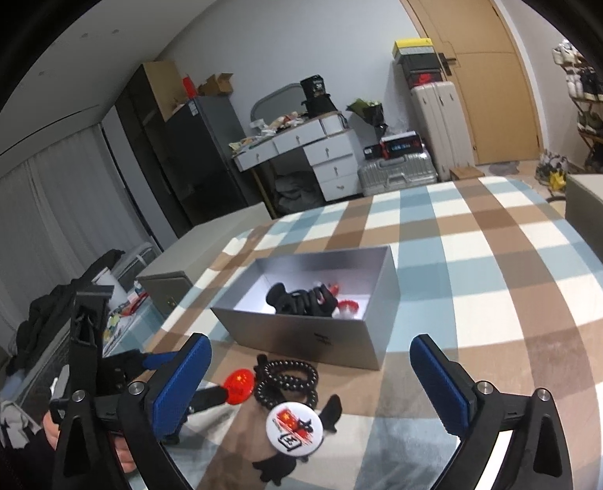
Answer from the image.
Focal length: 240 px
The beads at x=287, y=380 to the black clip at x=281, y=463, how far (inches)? around 2.8 in
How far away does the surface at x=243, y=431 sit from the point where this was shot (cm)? around 16.4 cm
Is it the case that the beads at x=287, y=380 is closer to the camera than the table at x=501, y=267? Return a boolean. true
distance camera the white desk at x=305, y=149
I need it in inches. around 66.2 in
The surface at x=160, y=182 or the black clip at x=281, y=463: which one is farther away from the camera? the surface at x=160, y=182
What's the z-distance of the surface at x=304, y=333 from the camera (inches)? around 7.4 in
